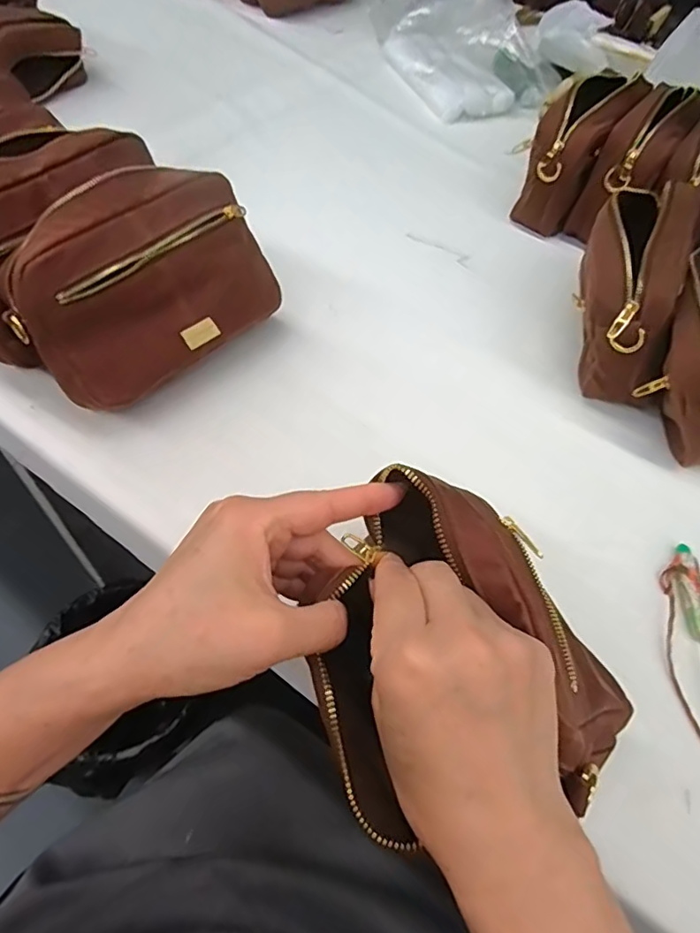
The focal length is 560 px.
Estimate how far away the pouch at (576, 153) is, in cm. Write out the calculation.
Edge pixels: (616, 76), (521, 227)
True size: about 19.4 cm
Size in the image = sqrt((616 - 521)^2 + (227 - 76)^2) = 178 px
Distance from the camera = focal length * true size / size in the image = 560 * 19.4 / 178 = 61.0 cm
